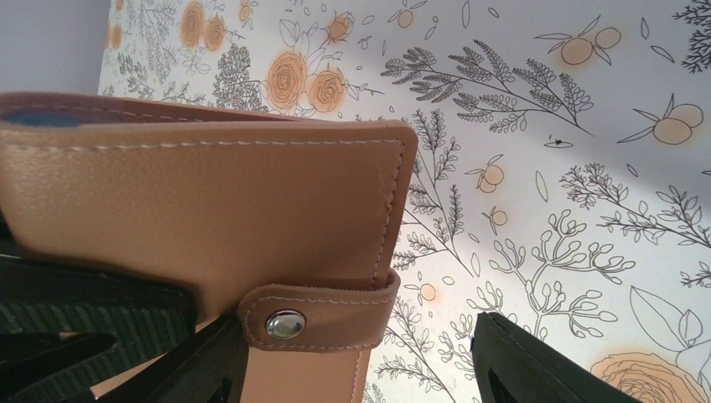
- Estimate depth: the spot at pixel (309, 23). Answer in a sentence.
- Seen from the camera, the spot at pixel (309, 23) lies at a depth of 23.9 cm.
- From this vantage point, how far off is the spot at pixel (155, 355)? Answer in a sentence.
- Along the camera's viewing axis, the spot at pixel (155, 355) is 8.3 cm out.
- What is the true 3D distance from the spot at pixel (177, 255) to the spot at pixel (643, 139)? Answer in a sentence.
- Between the spot at pixel (177, 255) and the spot at pixel (643, 139), the distance is 16.3 cm.
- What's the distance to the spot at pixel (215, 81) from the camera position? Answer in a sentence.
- The distance between the lens and the spot at pixel (215, 81) is 30.7 cm.
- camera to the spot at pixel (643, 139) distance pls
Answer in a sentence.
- The distance between the lens and the spot at pixel (643, 139) is 13.6 cm.
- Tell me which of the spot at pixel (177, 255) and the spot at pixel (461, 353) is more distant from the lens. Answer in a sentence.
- Between the spot at pixel (177, 255) and the spot at pixel (461, 353), the greater distance from the camera belongs to the spot at pixel (461, 353).
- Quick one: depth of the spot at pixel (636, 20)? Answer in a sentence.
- In camera coordinates, the spot at pixel (636, 20) has a depth of 13.7 cm.
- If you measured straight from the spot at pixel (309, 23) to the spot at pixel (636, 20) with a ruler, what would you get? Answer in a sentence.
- A straight line from the spot at pixel (309, 23) to the spot at pixel (636, 20) would be 18.0 cm long.
